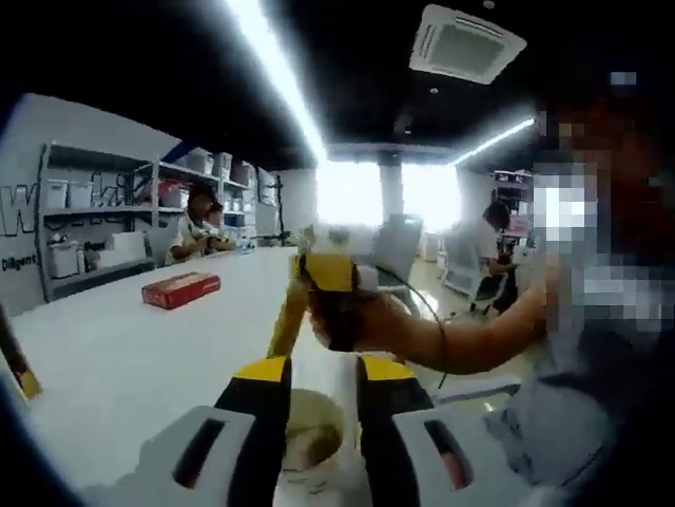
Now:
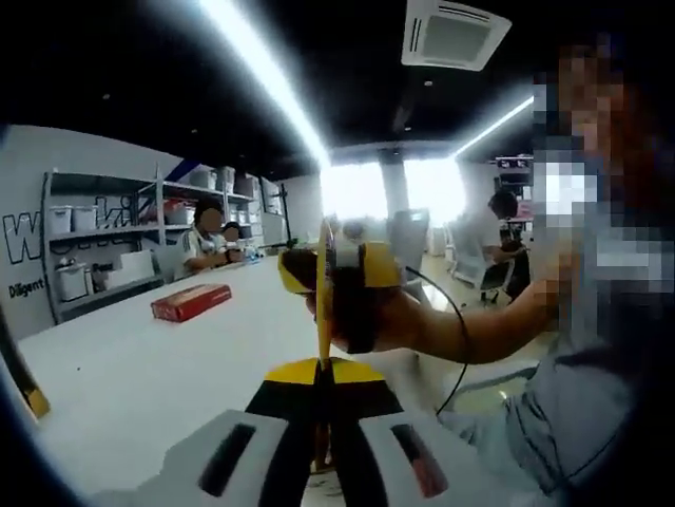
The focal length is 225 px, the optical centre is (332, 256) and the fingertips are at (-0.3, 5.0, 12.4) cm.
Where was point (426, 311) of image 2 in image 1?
[410, 317]
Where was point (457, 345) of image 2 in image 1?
[435, 354]
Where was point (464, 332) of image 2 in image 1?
[444, 342]
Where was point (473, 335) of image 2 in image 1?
[452, 346]
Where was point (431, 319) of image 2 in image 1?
[413, 326]
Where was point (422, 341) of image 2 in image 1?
[402, 347]
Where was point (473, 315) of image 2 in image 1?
[455, 326]
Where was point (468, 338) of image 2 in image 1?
[447, 349]
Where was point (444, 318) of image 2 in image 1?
[426, 326]
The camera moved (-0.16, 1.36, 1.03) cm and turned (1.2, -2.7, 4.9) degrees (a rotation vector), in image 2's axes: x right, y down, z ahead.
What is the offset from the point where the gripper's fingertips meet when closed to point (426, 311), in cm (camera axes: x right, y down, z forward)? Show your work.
Same point in image 1: (410, 317)
Lens distortion: small
Corrected for the turn = (410, 317) rotated by (-1.2, 2.7, -4.9) degrees = (428, 316)
Shift in y = 316 - 311 = 5 px, too small to triangulate
Depth by eye ~ 26.3 cm
Right of the camera ~ 12.1 cm
Down from the camera ~ 7.0 cm
From the fingertips = (right, down, depth) - fingertips = (12.1, 7.0, 26.3) - (-0.3, 5.0, 12.4) = (12.4, 2.0, 13.9) cm
Between the fingers? no
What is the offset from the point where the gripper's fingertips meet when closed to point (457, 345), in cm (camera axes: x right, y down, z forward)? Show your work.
Same point in image 1: (435, 354)
Lens distortion: too large to triangulate
Depth by eye ~ 24.6 cm
Right of the camera ~ 16.6 cm
Down from the camera ~ 11.9 cm
From the fingertips = (right, down, depth) - fingertips = (16.6, 11.9, 24.6) - (-0.3, 5.0, 12.4) = (16.9, 6.9, 12.2) cm
Between the fingers? no
